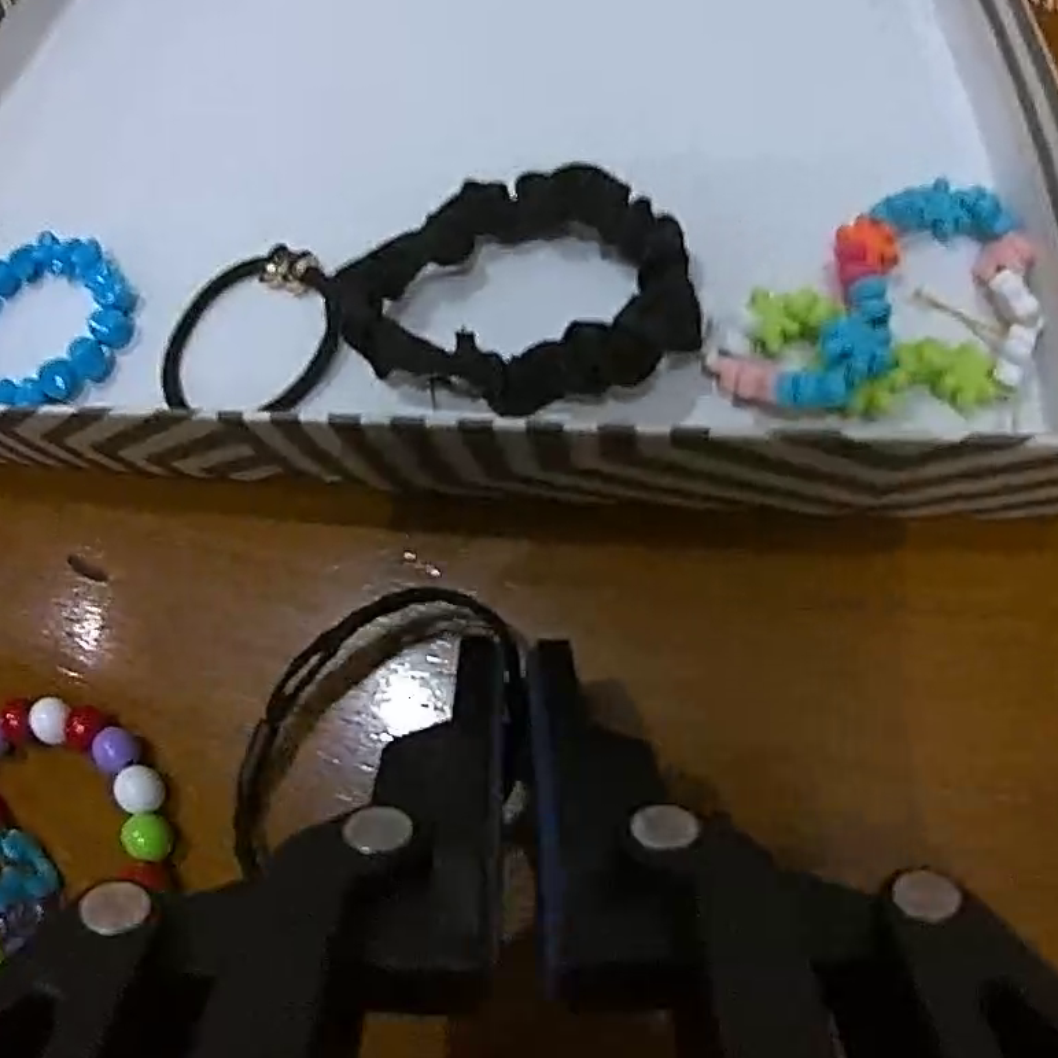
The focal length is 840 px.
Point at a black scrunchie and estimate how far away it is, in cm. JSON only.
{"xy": [592, 358], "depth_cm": 14.4}
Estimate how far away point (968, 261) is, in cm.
15.3
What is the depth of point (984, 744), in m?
0.12
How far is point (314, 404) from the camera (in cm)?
17.0
